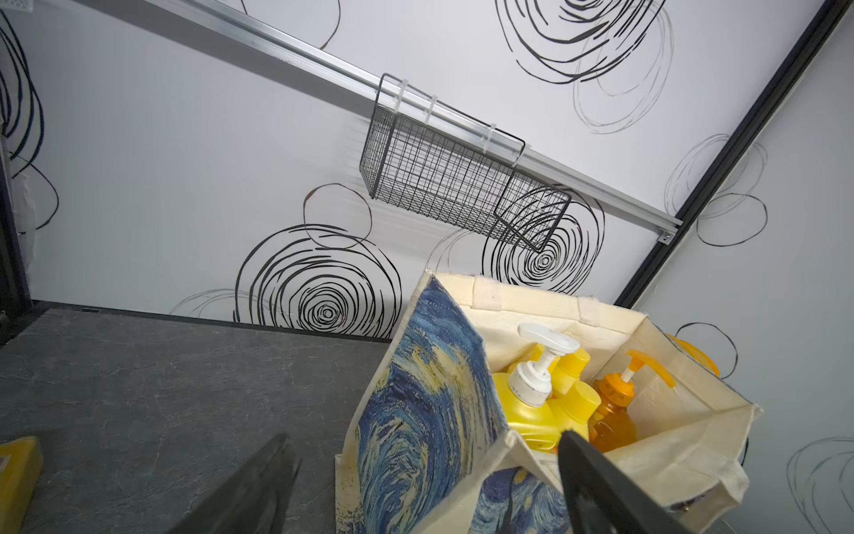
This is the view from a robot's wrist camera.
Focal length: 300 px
Is the statement 'the white pump @ [529, 382] is to the right of the gripper, as the camera sees it' true or false?
true
With pixel columns counted from the left edge, is the centre column minus the yellow pump bottle @ [612, 425]'s column negative or positive?
negative
